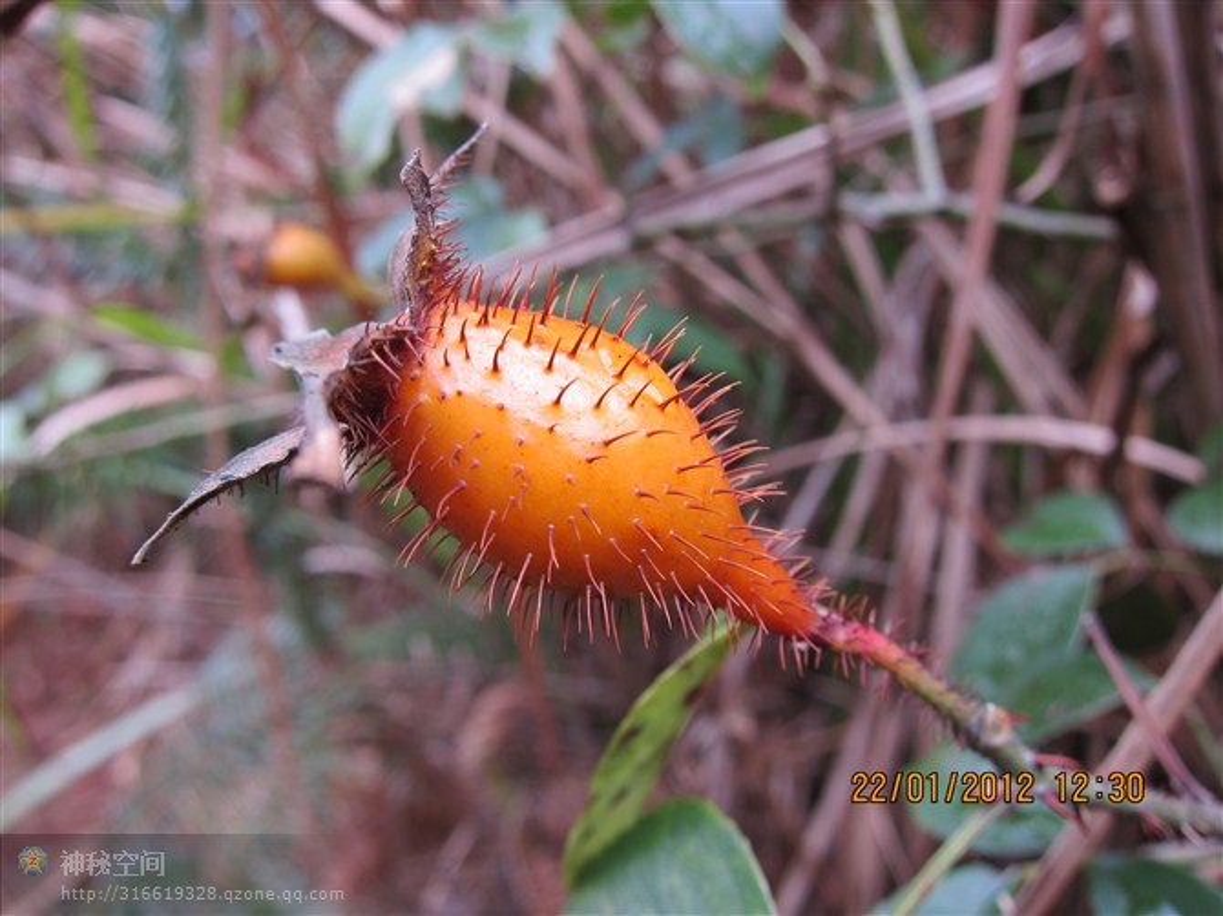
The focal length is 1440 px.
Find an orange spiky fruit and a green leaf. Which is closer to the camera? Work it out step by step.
Orange spiky fruit: at (557, 449), depth ≈ 9.2 cm
Green leaf: at (641, 750), depth ≈ 11.8 cm
Depths: 9.2 < 11.8
Answer: orange spiky fruit
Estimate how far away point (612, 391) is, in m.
0.094
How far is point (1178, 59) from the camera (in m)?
0.144
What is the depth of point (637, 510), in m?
0.094
